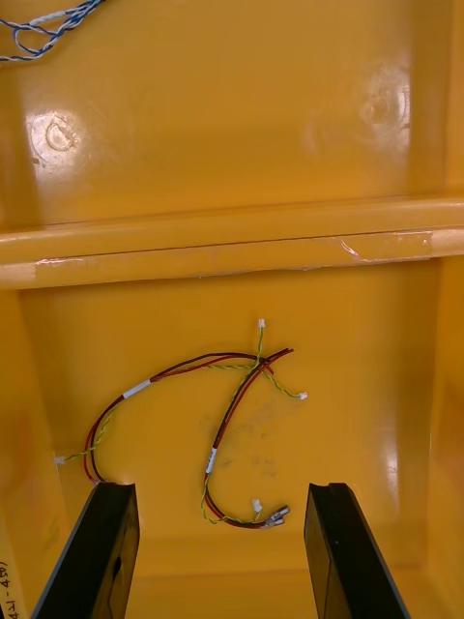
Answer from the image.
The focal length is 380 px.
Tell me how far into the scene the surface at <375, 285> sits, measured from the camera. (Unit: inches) Looks like 11 in.
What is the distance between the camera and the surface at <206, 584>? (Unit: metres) The depth is 0.32 m.
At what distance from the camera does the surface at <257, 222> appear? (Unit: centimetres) Its depth is about 20 cm.
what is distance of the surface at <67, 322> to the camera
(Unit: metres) Roughly 0.28 m from the viewpoint.
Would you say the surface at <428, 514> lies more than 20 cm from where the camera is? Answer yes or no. Yes.
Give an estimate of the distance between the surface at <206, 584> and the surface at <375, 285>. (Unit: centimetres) Around 29 cm.
